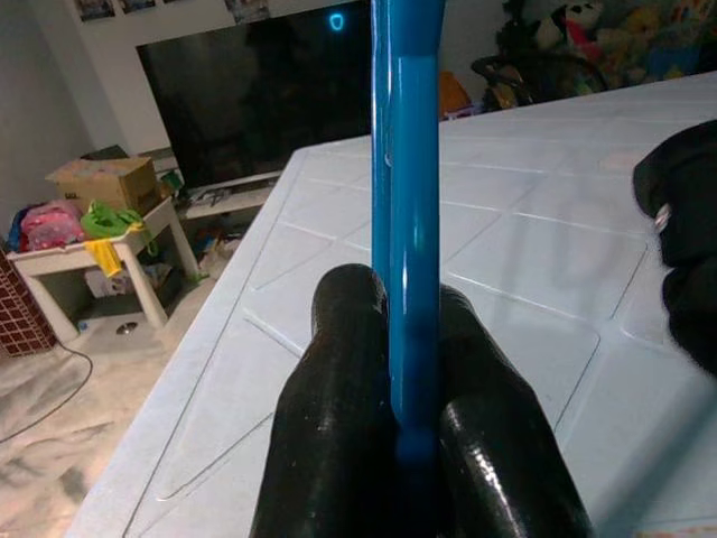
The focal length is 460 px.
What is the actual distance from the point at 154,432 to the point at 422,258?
0.680 feet

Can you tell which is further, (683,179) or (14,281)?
(14,281)

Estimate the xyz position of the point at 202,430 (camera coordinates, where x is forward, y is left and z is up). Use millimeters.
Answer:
(213, 75, -77)

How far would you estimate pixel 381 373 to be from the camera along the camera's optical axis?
0.064 meters

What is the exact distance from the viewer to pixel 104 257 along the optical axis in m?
1.589

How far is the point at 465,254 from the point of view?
0.327m

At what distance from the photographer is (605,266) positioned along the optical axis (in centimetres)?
28.3

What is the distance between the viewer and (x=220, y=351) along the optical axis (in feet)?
0.886

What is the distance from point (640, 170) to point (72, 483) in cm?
137.9

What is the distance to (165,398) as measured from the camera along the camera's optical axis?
240 millimetres

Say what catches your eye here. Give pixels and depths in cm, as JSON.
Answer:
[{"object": "blue bar", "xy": [402, 168], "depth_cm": 6.3}]

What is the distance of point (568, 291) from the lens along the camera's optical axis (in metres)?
0.265

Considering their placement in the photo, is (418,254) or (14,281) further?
(14,281)

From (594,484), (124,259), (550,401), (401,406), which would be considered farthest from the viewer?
(124,259)

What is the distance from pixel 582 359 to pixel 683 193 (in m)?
0.122

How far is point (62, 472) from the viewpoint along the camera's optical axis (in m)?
1.181

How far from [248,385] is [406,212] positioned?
7.86 inches

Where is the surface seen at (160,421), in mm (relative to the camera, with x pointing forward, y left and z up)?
(224, 100, -76)
